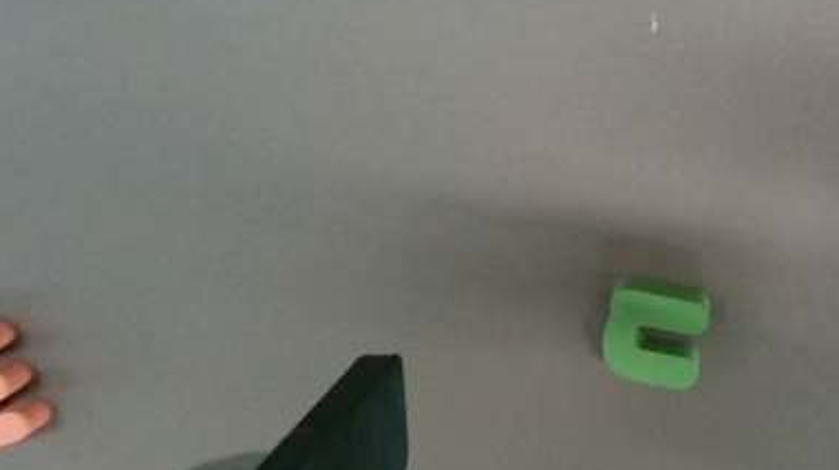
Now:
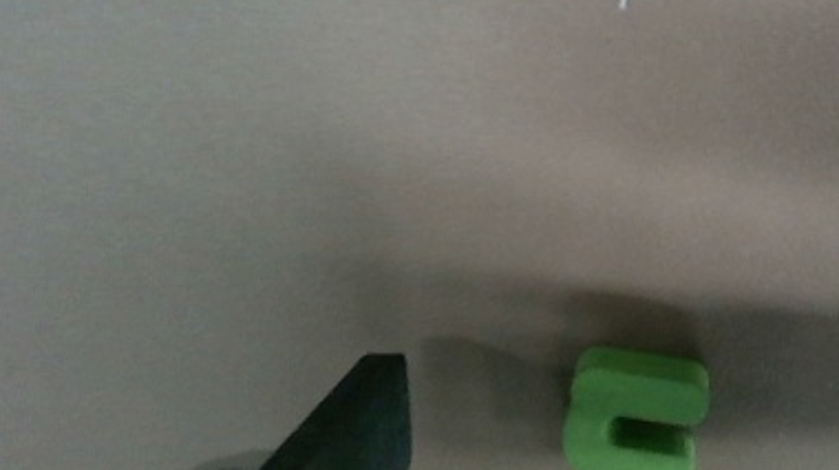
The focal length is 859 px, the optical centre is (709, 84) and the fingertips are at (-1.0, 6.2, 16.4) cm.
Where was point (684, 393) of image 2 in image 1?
[691, 310]
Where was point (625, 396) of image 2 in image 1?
[647, 310]
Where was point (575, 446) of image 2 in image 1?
[609, 348]
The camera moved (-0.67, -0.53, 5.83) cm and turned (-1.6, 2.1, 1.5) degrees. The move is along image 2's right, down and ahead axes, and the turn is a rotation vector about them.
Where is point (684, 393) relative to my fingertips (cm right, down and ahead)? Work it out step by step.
Same point in image 1: (691, 310)
Lens distortion: small
Corrected for the turn = (691, 310) rotated by (1.6, -2.1, -1.5) degrees = (665, 286)
Shift in y = 286 − 393 = -107 px
Pixels from centre = 286 − 84 = 202 px
Depth = (focal length × move down − pixels from centre × move ahead) ÷ shift = (859 × (-0.53) − 202 × 5.83) ÷ (-107) = (-455.27 − 1177.66) ÷ (-107) = -1632.93 ÷ (-107) = 15.3 cm
Right of the camera = (x − centre x) × depth ÷ focal length = (684 − 709) × 15.3 ÷ 859 = -0.4 cm
Down from the camera = (y − centre y) × depth ÷ focal length = (393 − 84) × 15.3 ÷ 859 = 5.5 cm
From the fingertips = (right, down, depth) − fingertips = (-0.4, 5.5, 15.3) − (-1.0, 6.2, 16.4) = (0.6, -0.7, -1.1) cm
Would the fingertips close on that exact spot? yes
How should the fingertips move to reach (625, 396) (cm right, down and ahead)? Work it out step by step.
Same point in image 1: (647, 310)
Lens distortion: small
Corrected for the turn = (647, 310) rotated by (1.6, -2.1, -1.5) degrees = (621, 287)
Shift in y = 287 − 396 = -109 px
Pixels from centre = 287 − 84 = 203 px
Depth = (focal length × move down − pixels from centre × move ahead) ÷ shift = (859 × (-0.53) − 203 × 5.83) ÷ (-109) = (-455.27 − 1183.49) ÷ (-109) = -1638.76 ÷ (-109) = 15.0 cm
Right of the camera = (x − centre x) × depth ÷ focal length = (625 − 709) × 15.0 ÷ 859 = -1.5 cm
Down from the camera = (y − centre y) × depth ÷ focal length = (396 − 84) × 15.0 ÷ 859 = 5.4 cm
From the fingertips = (right, down, depth) − fingertips = (-1.5, 5.4, 15.0) − (-1.0, 6.2, 16.4) = (-0.5, -0.8, -1.4) cm
Would the fingertips close on that exact spot? yes
